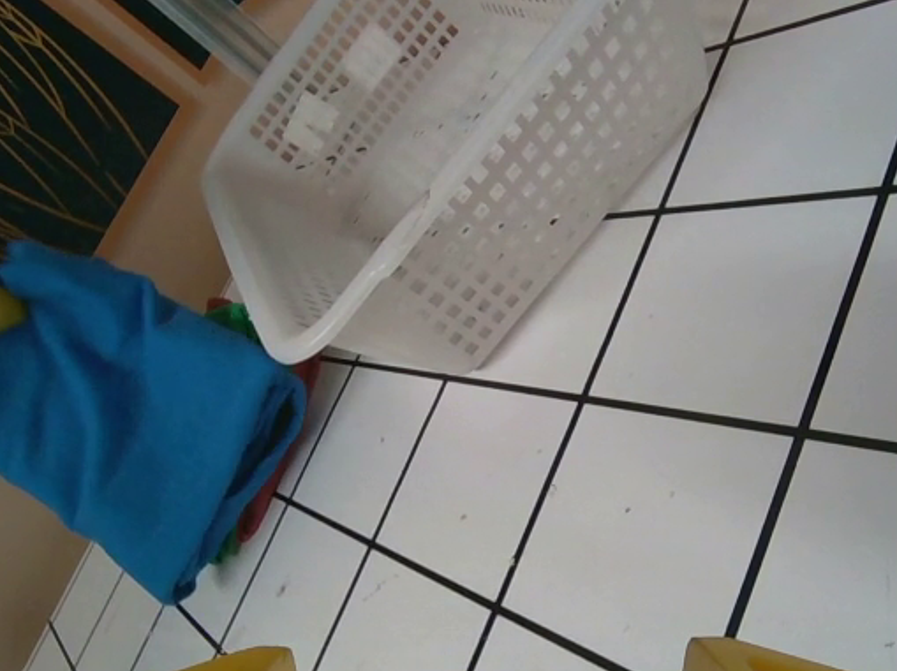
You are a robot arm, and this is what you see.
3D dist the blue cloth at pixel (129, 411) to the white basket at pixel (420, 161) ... 27.1 centimeters
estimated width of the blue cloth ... 17.7 centimeters
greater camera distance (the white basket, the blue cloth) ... the white basket
